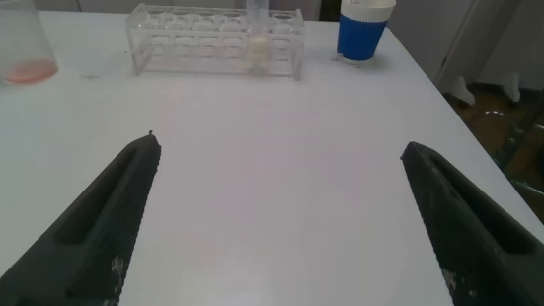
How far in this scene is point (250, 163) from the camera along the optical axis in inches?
12.95

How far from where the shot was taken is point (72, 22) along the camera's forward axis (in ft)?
1.905

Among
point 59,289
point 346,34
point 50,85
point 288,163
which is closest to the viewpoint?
point 59,289

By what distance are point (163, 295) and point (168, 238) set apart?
0.048 meters

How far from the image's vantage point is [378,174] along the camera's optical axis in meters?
0.328

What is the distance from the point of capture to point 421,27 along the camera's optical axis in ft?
4.876

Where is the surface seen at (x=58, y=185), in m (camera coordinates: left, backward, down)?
(0.202, -0.290, 0.030)

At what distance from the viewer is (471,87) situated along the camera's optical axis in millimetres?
1851

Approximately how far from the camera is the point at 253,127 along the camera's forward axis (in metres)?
0.374

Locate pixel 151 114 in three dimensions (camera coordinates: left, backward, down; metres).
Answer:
(0.146, -0.382, -0.046)

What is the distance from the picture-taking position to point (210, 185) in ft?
0.991

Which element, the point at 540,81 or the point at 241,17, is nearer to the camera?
the point at 241,17

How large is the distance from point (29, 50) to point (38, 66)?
24 millimetres

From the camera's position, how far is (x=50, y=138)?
338 mm

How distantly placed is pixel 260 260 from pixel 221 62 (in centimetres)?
32.4

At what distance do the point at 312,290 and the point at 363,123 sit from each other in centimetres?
22.7

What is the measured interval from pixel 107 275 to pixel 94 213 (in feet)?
0.055

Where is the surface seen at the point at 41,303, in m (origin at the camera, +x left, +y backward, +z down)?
(0.044, -0.058, 0.029)

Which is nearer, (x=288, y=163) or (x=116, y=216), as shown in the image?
(x=116, y=216)

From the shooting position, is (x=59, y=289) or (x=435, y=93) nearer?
(x=59, y=289)

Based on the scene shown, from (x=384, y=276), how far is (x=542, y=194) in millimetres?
1250

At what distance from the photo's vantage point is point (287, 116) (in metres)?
0.396

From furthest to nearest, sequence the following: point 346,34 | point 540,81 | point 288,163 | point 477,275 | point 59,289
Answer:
1. point 540,81
2. point 346,34
3. point 288,163
4. point 477,275
5. point 59,289
